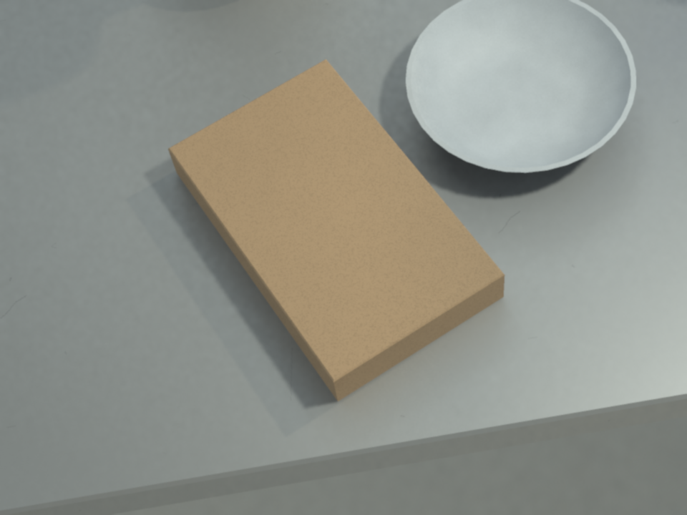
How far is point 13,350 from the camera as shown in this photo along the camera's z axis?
2.347 ft

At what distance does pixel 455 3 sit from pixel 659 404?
28.6 centimetres

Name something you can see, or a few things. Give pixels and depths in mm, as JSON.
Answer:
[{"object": "bowl", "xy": [521, 82], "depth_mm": 769}]

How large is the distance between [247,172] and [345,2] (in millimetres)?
153

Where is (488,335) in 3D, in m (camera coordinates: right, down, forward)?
(0.078, 0.042, 0.695)

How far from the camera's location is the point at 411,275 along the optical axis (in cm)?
68.6

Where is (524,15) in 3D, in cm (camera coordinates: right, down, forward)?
(10.8, -14.5, 77.9)

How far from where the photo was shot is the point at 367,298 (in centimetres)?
68.2

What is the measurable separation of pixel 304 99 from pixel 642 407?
25.6cm

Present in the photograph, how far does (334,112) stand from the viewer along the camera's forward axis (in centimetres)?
74.2

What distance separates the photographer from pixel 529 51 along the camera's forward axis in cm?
77.9

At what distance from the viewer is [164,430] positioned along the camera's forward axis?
684 mm

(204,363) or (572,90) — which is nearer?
(204,363)

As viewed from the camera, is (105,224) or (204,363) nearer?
(204,363)

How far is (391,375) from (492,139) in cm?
15.8

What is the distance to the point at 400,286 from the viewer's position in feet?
2.24

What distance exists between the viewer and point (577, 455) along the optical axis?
4.810 feet
